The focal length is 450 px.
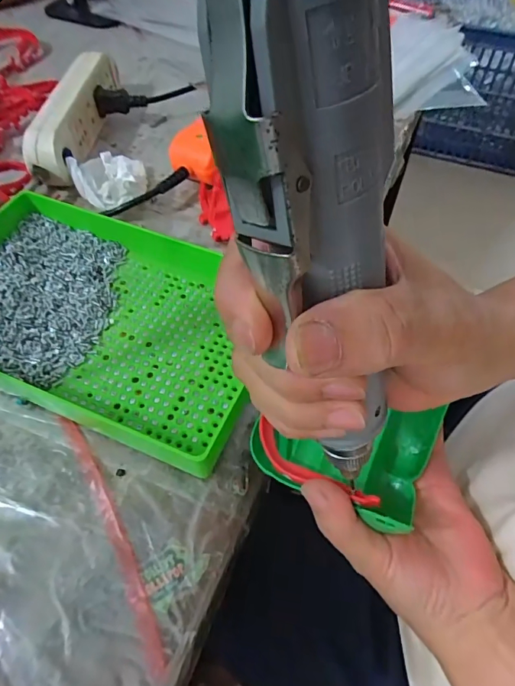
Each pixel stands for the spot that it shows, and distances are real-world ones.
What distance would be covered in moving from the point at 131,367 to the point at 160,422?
4.6cm

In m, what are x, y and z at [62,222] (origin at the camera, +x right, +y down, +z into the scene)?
(-0.161, -0.099, 0.371)

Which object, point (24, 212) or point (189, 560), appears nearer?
point (189, 560)

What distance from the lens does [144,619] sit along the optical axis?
0.767 ft

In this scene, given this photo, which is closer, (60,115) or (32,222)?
(32,222)

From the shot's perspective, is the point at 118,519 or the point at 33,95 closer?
the point at 118,519

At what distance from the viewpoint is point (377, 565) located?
8.93 inches

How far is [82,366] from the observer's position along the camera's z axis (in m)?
0.30

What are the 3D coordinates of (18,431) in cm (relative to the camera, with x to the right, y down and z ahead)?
(-15.3, 5.7, 29.0)

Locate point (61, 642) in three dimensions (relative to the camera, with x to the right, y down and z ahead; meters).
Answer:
(-0.098, 0.150, 0.225)

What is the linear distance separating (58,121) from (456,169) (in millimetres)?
1488

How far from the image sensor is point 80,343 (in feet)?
1.01

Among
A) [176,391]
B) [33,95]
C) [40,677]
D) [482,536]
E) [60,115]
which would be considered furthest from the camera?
[33,95]

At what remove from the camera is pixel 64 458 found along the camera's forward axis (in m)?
0.28

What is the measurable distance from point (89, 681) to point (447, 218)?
5.456 feet

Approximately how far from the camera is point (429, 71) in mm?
565

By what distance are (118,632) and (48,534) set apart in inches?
2.60

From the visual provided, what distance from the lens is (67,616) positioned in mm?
232

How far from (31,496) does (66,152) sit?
29.9 centimetres

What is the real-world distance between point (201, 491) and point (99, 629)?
3.31 inches

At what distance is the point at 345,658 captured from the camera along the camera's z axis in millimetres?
298

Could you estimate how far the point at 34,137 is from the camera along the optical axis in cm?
39.1

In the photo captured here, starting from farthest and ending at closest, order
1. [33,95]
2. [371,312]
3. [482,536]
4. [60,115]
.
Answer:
[33,95] → [60,115] → [482,536] → [371,312]
